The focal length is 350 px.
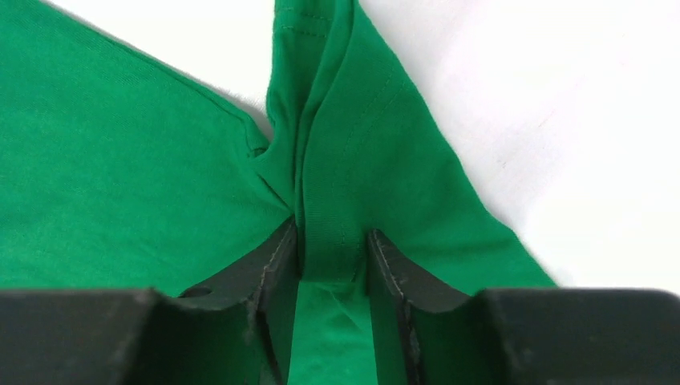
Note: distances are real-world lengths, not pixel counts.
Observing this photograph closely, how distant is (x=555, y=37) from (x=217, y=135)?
0.134 meters

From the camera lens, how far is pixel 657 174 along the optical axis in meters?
0.146

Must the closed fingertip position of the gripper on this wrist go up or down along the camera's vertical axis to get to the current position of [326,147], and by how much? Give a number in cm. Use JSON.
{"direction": "up", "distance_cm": 3.4}

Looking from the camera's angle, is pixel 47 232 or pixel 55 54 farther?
pixel 47 232

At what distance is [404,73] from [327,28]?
0.032 metres

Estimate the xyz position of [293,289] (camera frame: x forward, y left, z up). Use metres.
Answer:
(0.096, 0.013, -0.026)

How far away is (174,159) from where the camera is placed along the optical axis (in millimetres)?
139

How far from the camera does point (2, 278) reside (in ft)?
0.507

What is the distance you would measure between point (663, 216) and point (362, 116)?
0.466 feet

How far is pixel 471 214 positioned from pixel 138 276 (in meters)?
0.150

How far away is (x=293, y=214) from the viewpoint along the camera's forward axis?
0.464 ft

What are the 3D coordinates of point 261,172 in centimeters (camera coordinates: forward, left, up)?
(13.5, 3.1, 0.8)

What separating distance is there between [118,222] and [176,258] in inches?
1.11

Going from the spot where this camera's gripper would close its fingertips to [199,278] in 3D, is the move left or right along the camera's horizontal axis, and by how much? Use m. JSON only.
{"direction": "left", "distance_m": 0.062}

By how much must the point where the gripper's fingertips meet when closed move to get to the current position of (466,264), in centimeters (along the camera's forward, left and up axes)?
(0.1, -5.7, -1.4)

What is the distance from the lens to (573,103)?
5.36 inches

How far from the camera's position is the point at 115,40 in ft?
0.417

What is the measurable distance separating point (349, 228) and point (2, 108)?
0.464 feet

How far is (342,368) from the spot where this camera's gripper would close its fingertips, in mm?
74

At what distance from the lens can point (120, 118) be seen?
13.4 centimetres

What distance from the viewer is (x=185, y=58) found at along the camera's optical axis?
0.425ft

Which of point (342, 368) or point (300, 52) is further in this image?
point (342, 368)

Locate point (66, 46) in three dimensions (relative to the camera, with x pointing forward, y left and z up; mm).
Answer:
(126, 101, 54)

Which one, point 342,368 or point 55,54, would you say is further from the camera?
point 342,368

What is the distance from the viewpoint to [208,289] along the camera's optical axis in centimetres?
7.9
